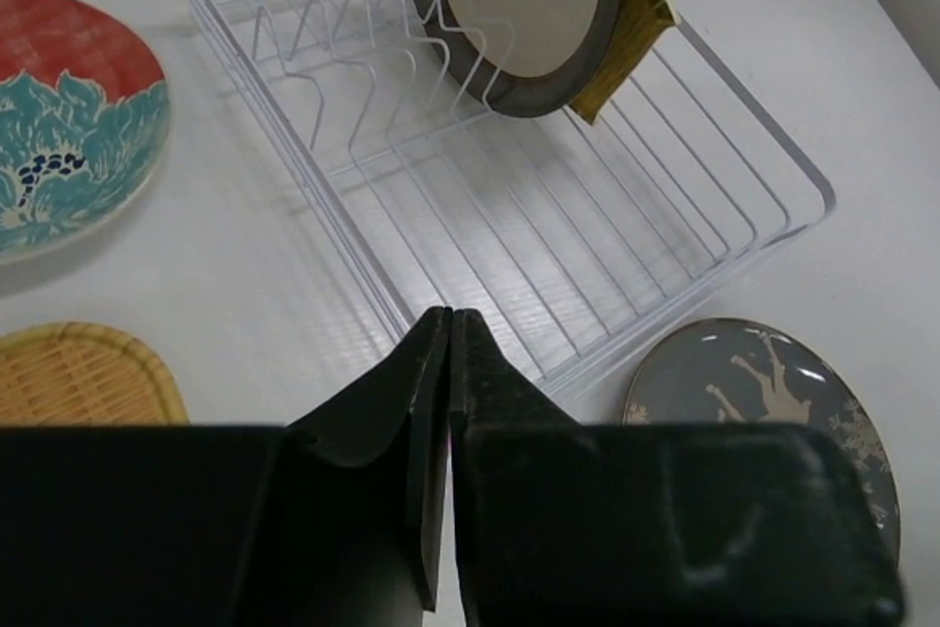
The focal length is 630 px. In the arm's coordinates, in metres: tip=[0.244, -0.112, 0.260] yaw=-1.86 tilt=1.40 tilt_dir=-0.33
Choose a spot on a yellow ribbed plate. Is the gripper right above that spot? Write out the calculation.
Yellow ribbed plate: at (57, 373)
Going straight down, the gripper lands at: (352, 484)
Offset right in the image ≈ -0.165 m
Offset up in the image ≈ 0.048 m
Image right, in the arm's axes = (cos(yaw), sin(yaw)) = (cos(-1.86), sin(-1.86)) = (-0.285, -0.958)
Image up, in the arm's axes = (-sin(yaw), cos(yaw)) = (0.958, -0.285)
Move = offset right × image right + offset up × image up = -0.165 × (-0.285, -0.958) + 0.048 × (0.958, -0.285) = (0.093, 0.144) m
Goal = tip + move = (0.244, -0.112) + (0.093, 0.144) = (0.337, 0.032) m
Length of the move = √(0.093² + 0.144²) = 0.171 m
Lined up (within 0.02 m)? 0.171 ≥ 0.02, so no
